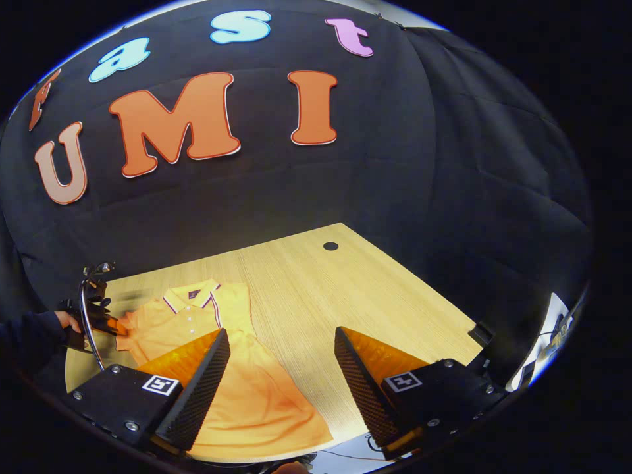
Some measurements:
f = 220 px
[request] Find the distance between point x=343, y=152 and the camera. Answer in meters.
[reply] 0.679 m
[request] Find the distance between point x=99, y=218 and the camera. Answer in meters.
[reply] 0.406 m
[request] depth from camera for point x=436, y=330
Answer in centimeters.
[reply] 39.6 cm
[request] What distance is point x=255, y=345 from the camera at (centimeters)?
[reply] 37.5 cm
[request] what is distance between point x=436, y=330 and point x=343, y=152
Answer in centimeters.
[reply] 66.6 cm
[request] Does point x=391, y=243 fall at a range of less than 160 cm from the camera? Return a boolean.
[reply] true
